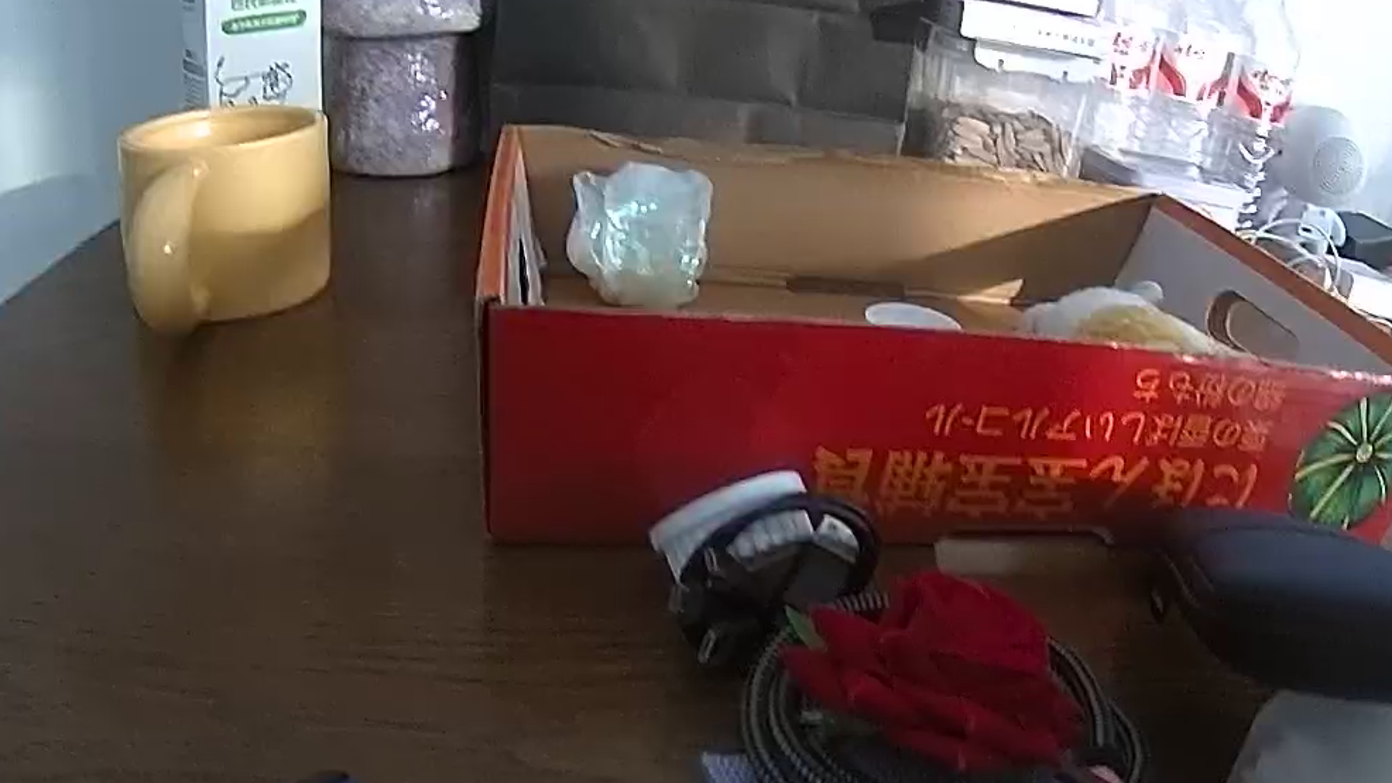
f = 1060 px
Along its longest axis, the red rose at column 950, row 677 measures 6.1 cm.
